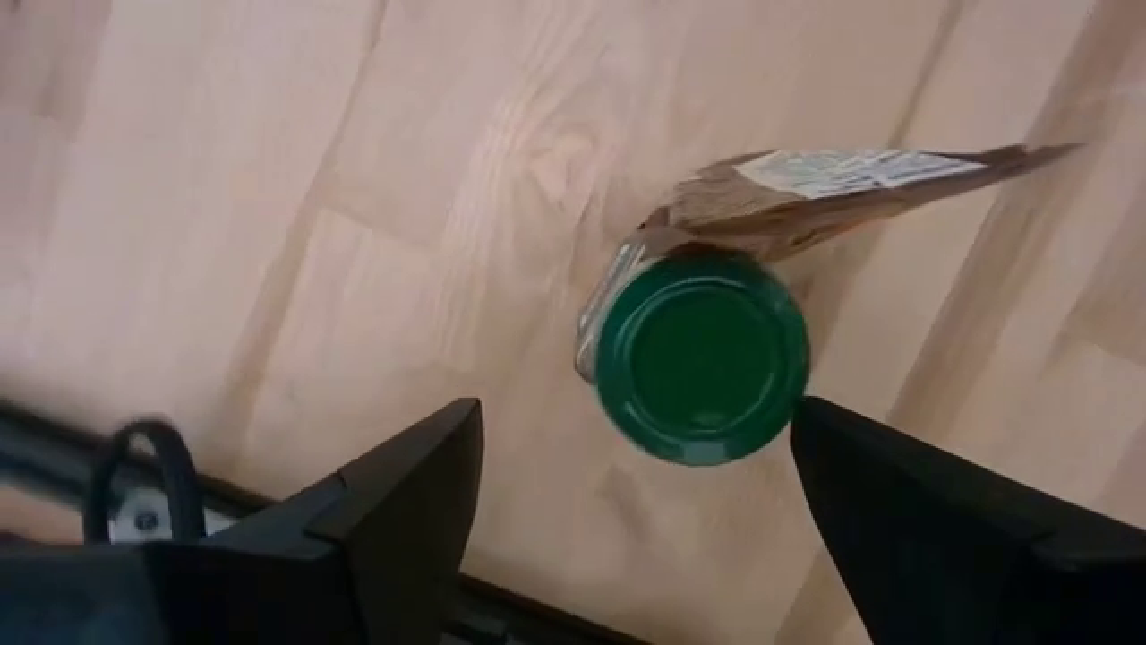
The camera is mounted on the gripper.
Q: To get the brown packet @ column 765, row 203 to the horizontal middle of the wrist-camera image, which way does it need to be moved sideways?
A: left
Q: Hey, can you tell me if the lid is wider than 0.03 metres? Answer yes or no.
A: yes
Q: Down or up: in the picture, where is the brown packet compared with the lid?
A: up
